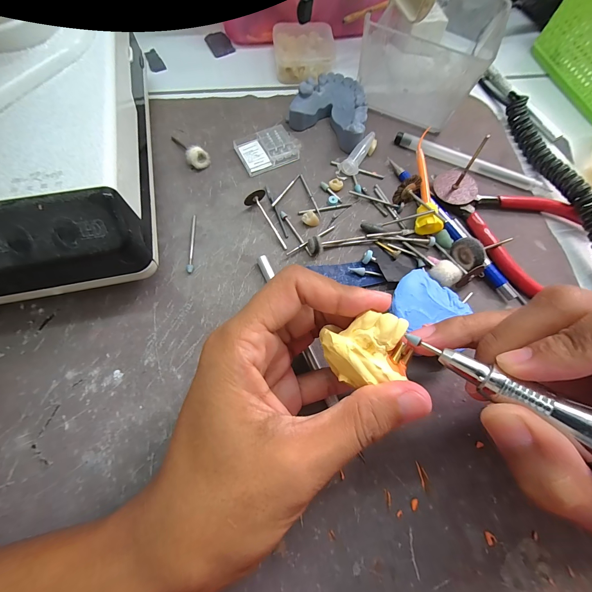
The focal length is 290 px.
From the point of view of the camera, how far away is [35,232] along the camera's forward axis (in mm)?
139

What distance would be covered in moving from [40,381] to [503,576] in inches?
10.79

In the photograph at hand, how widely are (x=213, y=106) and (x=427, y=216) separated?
0.673ft

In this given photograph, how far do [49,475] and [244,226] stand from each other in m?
0.184

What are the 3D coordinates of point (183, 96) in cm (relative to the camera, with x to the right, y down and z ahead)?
(-10.0, -17.8, 25.9)

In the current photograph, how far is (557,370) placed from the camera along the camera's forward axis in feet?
0.314

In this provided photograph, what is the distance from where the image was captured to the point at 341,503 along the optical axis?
0.519 feet

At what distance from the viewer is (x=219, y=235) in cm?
21.2

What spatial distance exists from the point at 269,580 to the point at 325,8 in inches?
17.43

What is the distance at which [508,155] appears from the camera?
25.1cm

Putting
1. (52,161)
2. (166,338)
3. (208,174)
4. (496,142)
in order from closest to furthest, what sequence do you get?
(52,161), (166,338), (208,174), (496,142)

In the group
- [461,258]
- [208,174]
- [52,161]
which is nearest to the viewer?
[52,161]

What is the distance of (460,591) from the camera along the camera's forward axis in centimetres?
14.7

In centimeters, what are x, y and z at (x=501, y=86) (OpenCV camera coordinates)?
(19.6, -19.9, 27.7)

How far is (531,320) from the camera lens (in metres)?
0.110

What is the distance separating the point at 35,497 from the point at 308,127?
12.05 inches

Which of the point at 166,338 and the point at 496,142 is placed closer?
the point at 166,338

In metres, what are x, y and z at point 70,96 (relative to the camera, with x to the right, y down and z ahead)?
(-0.124, -0.110, 0.160)

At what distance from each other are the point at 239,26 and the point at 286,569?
42.0 centimetres

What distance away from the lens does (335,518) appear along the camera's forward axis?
0.512 ft

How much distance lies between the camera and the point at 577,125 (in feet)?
0.888

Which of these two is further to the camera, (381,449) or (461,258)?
(461,258)
